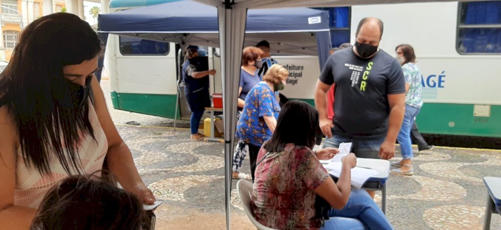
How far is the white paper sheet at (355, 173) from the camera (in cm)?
256.2
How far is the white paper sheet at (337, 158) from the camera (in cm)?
274.6
